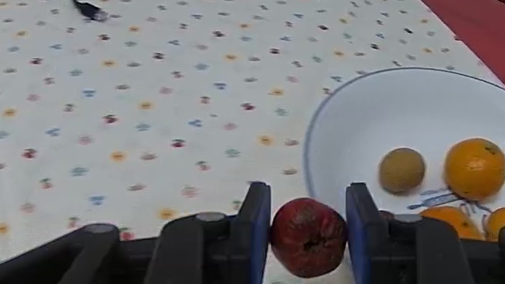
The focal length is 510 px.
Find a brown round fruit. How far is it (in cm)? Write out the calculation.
Location: (403, 170)
Edge pixels: (402, 147), (402, 195)
Apparent span = 195 − 147 = 48 px
True span ≈ 2.8 cm
Distance = focal length × true span / apparent span = 510 × 2.8 / 48 = 29.8 cm
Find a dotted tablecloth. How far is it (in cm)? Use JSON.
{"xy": [6, 97], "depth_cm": 28.6}
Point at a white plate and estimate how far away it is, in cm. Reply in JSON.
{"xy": [363, 100], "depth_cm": 31.5}
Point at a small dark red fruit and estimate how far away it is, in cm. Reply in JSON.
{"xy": [308, 237], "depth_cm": 14.0}
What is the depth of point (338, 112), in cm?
29.7
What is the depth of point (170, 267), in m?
0.081
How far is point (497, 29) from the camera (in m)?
0.518
